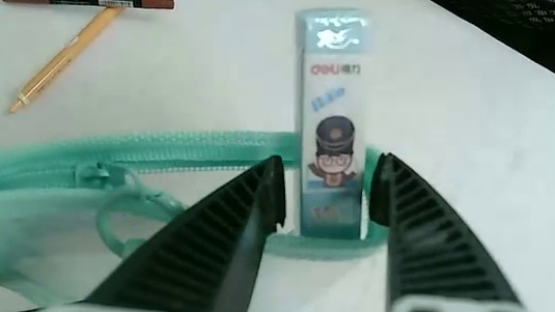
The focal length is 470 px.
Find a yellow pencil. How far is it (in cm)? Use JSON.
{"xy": [106, 17], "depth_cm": 35.9}
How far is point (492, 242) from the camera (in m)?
0.344
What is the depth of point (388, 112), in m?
0.378
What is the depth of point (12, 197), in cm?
14.6
